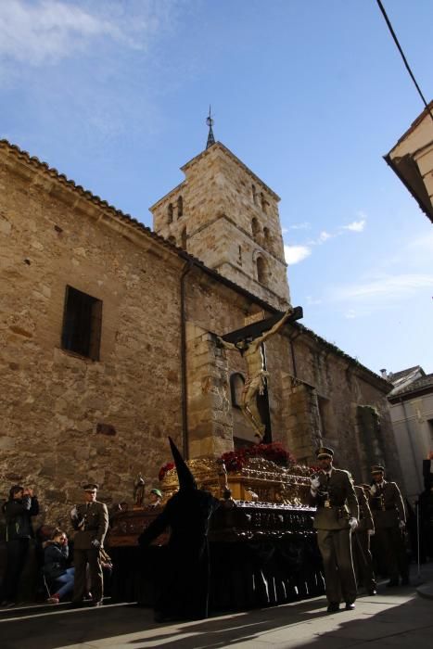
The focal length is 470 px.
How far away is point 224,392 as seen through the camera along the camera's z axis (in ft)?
35.6

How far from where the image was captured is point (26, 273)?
8.62 meters

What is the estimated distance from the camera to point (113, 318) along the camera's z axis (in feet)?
33.0

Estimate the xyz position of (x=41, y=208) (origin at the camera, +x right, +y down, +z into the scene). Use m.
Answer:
(-3.49, -2.32, 9.41)

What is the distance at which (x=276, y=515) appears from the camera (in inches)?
215

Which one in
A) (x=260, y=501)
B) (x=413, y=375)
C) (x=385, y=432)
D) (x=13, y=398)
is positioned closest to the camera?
(x=260, y=501)

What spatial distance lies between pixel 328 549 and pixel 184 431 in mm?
6064

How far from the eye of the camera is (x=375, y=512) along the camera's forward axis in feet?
22.8

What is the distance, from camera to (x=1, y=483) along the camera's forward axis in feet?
23.1

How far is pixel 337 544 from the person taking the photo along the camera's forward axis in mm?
4648

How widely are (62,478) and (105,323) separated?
3247 mm

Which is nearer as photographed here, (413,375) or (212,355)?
(212,355)

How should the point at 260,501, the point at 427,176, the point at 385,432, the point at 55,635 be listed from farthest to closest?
the point at 385,432 > the point at 427,176 > the point at 260,501 > the point at 55,635

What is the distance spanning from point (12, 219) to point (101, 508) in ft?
18.4

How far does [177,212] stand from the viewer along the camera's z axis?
2630cm

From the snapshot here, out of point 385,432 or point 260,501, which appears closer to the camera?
point 260,501

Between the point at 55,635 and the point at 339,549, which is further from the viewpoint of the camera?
the point at 339,549

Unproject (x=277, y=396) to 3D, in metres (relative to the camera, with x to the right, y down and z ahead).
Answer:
(1.89, 2.22, 14.57)

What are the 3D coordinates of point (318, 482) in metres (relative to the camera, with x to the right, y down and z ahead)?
(1.05, 1.63, 4.87)

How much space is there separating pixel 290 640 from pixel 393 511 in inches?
164

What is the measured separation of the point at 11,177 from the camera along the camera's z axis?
905 centimetres

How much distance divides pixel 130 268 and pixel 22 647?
27.8ft

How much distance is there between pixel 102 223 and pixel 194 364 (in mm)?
3833
